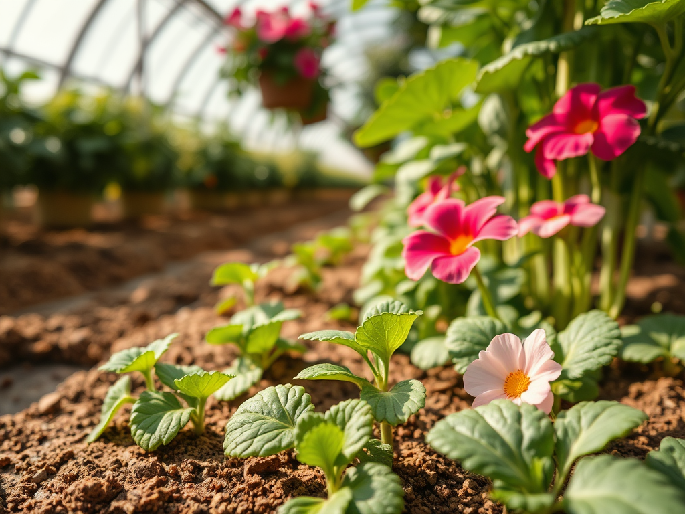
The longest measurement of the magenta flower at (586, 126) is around 99 mm.
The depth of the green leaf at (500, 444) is 300 mm.
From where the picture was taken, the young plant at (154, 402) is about 403 mm away.
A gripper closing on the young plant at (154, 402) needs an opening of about 101 mm.
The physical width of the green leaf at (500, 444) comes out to 49 mm.
